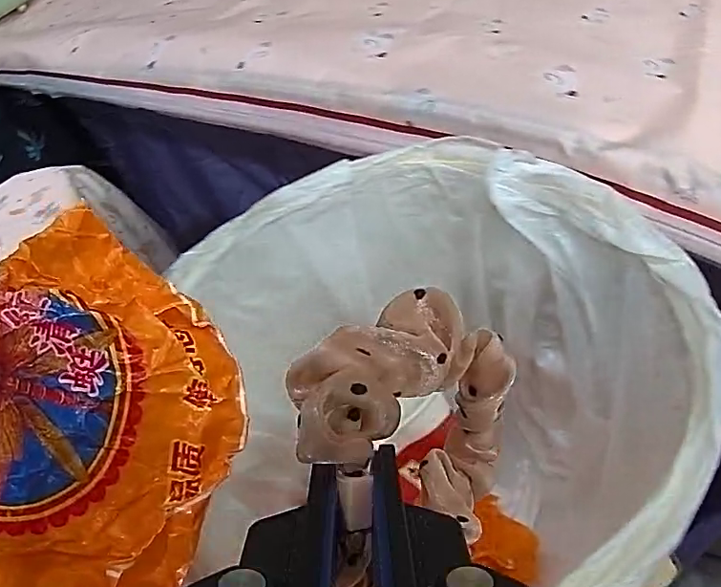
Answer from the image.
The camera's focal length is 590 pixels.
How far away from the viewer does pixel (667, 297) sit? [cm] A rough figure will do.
About 23 centimeters.

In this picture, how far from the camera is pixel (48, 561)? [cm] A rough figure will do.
13 centimeters.

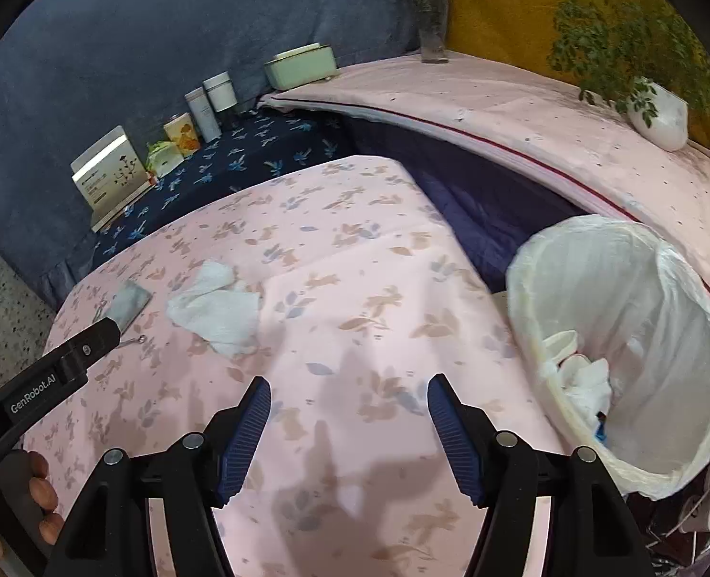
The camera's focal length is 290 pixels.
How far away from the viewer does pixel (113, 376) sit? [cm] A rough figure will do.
About 22 centimeters.

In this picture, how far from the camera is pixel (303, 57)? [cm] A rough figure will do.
64 centimeters.

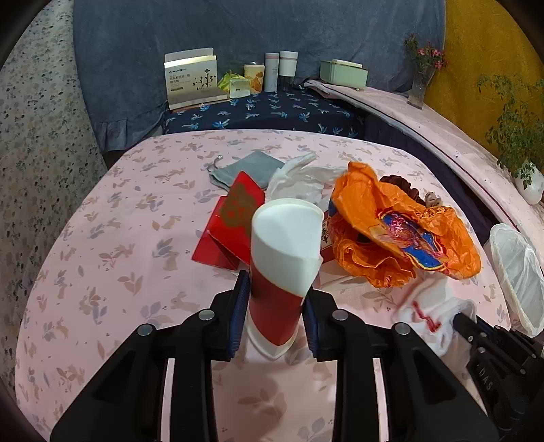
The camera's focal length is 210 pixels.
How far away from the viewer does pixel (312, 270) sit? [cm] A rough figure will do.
About 9 centimeters.

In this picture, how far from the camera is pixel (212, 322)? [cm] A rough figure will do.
7 centimeters.

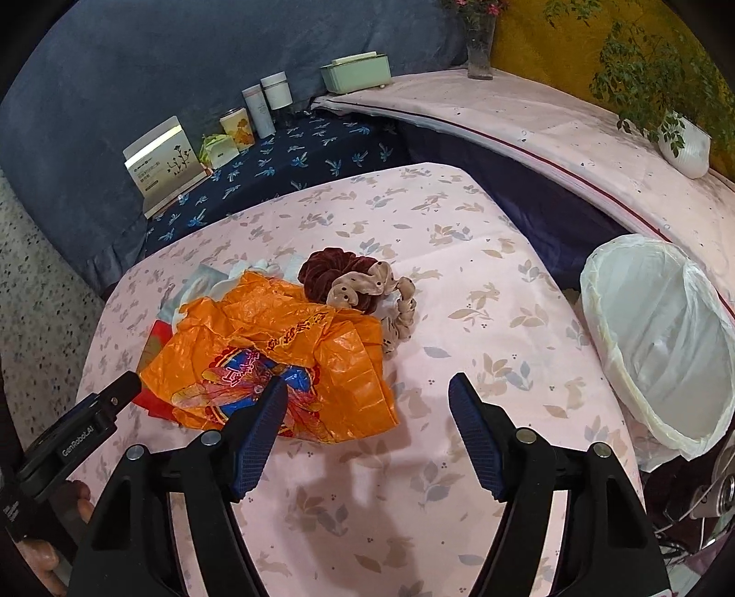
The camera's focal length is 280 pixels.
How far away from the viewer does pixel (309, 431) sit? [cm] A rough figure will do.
About 13 centimeters.

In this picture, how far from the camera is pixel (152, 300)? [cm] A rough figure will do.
33 centimeters.

